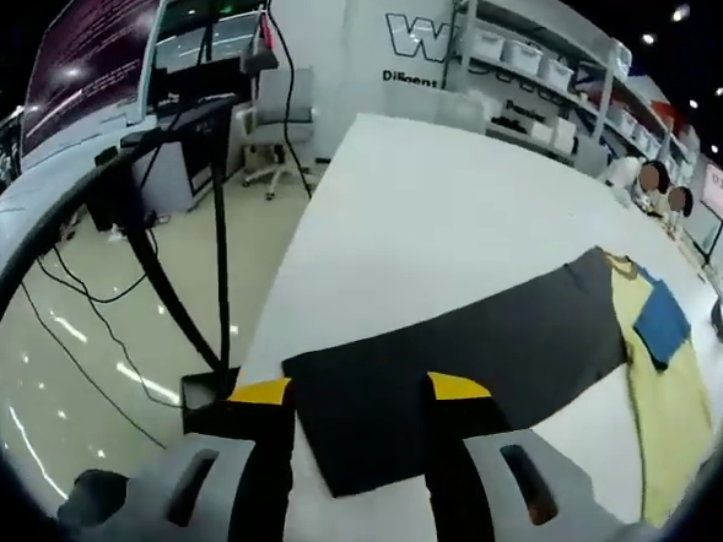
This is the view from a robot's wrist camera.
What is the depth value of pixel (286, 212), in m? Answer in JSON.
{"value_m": 1.74}
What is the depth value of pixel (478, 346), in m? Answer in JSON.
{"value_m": 0.18}
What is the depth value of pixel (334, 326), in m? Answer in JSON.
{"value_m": 0.19}
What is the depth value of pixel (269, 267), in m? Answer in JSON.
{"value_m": 1.30}
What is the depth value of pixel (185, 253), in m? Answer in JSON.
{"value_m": 1.38}
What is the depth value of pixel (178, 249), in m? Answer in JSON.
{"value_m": 1.40}
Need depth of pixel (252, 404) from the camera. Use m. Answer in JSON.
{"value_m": 0.08}
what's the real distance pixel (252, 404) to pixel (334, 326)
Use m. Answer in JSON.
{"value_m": 0.11}
